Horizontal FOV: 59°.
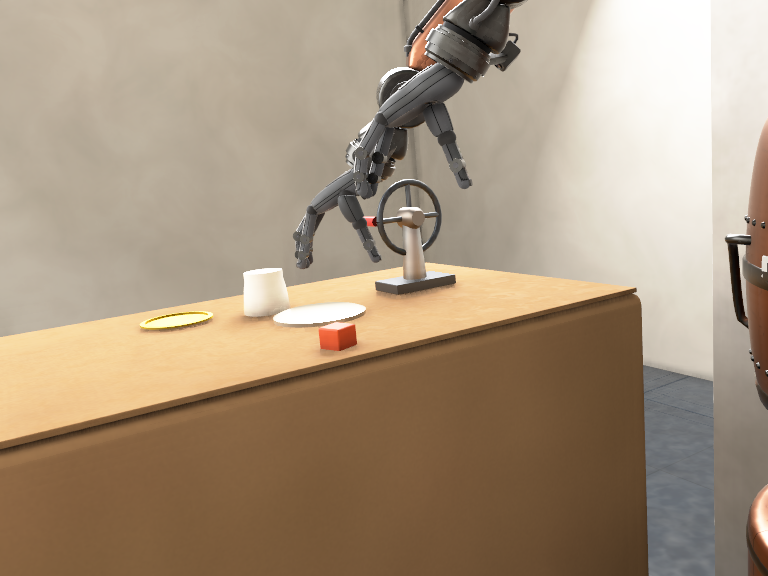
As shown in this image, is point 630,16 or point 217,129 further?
point 217,129

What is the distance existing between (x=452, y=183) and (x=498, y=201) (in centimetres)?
41.1

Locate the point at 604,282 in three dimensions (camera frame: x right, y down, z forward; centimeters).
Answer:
(99.7, -2.5, 304.0)

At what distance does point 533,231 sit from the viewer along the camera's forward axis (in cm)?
338.2

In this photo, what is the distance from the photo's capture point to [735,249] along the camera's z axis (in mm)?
782

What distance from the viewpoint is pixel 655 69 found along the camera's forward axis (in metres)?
2.642

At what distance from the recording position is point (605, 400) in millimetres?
1055

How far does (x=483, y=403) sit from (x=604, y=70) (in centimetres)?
234.6

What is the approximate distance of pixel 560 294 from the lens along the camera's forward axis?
1082 mm

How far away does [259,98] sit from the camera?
3.630 m

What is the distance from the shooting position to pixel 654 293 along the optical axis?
2.818 metres

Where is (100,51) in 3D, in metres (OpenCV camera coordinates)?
(-1.354, -1.130, 3.211)

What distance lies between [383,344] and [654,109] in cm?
224.3

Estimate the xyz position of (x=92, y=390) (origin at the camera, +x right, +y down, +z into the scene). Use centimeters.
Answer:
(-33.9, 11.9, 78.2)

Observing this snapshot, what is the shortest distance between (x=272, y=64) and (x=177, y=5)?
0.551 meters

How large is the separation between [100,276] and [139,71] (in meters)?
1.027

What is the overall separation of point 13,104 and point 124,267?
0.882m

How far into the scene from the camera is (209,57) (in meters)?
3.474

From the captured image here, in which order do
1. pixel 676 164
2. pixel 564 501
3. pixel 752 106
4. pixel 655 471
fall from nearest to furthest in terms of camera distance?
pixel 564 501 < pixel 752 106 < pixel 655 471 < pixel 676 164

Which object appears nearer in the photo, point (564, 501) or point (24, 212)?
point (564, 501)

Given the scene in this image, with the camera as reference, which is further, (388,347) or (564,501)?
(564,501)

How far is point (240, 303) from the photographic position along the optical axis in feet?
4.166

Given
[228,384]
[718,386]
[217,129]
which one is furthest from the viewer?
[217,129]
